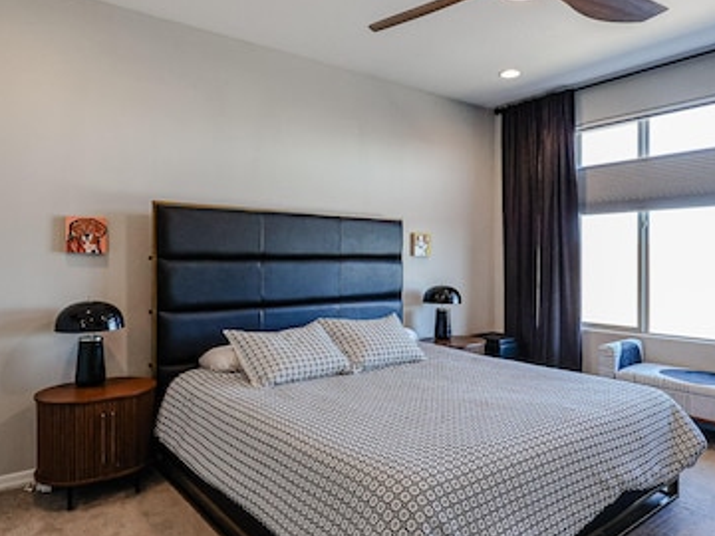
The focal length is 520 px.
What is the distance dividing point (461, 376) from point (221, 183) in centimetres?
211

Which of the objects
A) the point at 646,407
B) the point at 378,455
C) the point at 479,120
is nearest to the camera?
the point at 378,455

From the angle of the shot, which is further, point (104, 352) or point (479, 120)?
point (479, 120)

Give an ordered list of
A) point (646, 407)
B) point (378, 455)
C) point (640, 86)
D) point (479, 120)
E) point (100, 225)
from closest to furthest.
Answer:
point (378, 455)
point (646, 407)
point (100, 225)
point (640, 86)
point (479, 120)

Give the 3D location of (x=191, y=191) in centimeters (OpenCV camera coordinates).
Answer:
(-113, -53, 355)

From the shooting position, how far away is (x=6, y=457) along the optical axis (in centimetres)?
300

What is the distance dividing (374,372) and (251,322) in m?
0.92

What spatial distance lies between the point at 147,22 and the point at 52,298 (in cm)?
185

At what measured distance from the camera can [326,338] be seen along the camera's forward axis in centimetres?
329

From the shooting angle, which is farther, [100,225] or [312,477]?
[100,225]

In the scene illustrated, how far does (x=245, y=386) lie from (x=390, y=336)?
1075mm

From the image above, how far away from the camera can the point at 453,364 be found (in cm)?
338

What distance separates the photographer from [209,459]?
97.8 inches

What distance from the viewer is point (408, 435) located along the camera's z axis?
199 cm

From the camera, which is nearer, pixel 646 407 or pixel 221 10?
pixel 646 407

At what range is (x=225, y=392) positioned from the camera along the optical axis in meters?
2.73

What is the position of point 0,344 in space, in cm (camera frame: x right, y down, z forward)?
(-199, 42, 296)

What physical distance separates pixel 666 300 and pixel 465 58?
2.63 m

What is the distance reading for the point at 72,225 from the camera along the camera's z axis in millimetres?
3104

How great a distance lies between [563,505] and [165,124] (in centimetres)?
314

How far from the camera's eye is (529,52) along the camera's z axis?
12.7ft

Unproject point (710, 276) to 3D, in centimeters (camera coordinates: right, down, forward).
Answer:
(282, 7, 405)

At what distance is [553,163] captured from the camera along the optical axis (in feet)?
15.6
